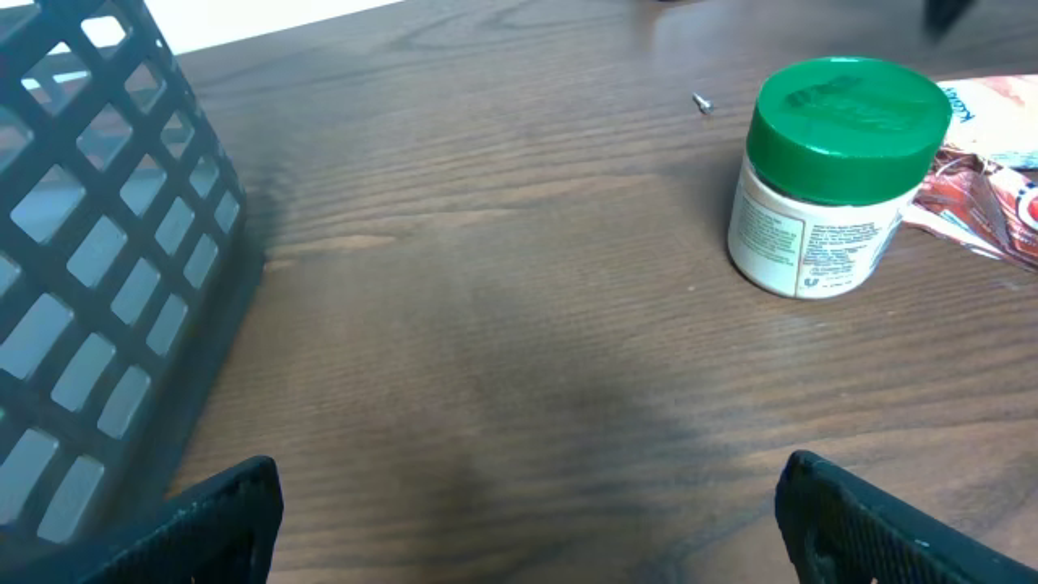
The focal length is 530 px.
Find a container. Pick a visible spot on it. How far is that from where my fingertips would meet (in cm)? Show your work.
Where the fingertips would meet: pixel (517, 479), depth ≈ 9.5 cm
Container: pixel (852, 114), depth ≈ 19.3 cm
Ahead = object depth - fingertip depth = 19.3 - 9.5 = 9.8 cm
Right of the fingertips ≈ 12.2 cm
Down from the fingertips ≈ -10.0 cm
Straight-line distance = √(ahead² + right² + down²) = √(9.8² + 12.2² + (-10.0)²) = 18.6 cm
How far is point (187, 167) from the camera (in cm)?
23.4
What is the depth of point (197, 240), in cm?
24.0
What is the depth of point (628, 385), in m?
0.23
